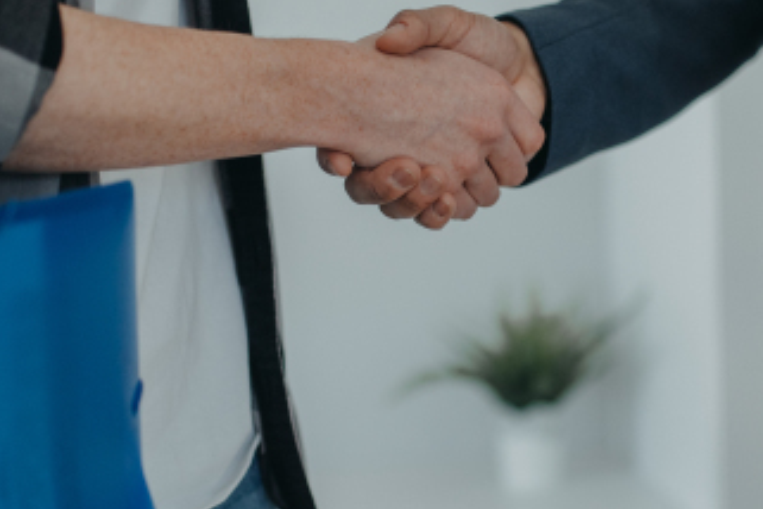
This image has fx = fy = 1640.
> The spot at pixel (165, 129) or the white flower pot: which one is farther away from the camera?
The white flower pot.
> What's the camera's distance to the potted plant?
2.02 m.
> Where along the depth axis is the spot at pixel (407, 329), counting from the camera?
2.15 m.
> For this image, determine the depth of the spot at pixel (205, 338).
1.03 m.
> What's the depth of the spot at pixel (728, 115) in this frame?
1.80 m.
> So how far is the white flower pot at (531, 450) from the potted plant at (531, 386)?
0.08 m.
